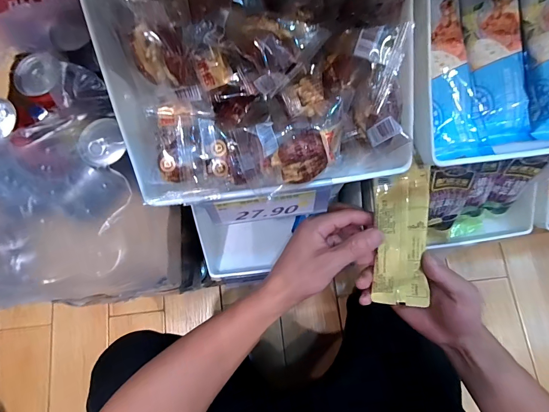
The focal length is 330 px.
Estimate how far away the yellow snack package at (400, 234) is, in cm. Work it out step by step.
Edge pixels: (414, 162), (414, 307)
True span ≈ 15.0 cm
Span in pixels = 307 - 162 = 145 px
Depth = focal length · true span / span in pixels = 330 · 15.0 / 145 = 34.1 cm
